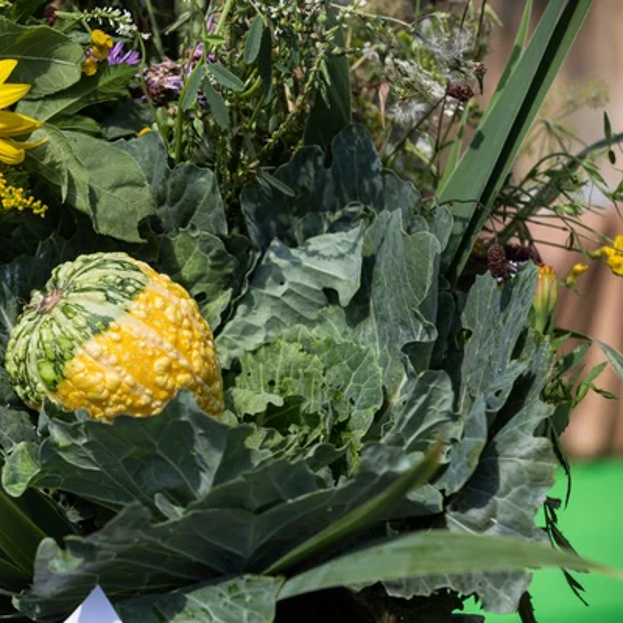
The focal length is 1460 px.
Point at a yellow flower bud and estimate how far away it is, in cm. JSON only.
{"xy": [544, 299], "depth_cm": 79.1}
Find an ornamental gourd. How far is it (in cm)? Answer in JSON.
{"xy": [112, 341], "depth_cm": 76.6}
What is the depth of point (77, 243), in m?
0.856
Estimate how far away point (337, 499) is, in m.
0.687
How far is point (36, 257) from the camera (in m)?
0.847
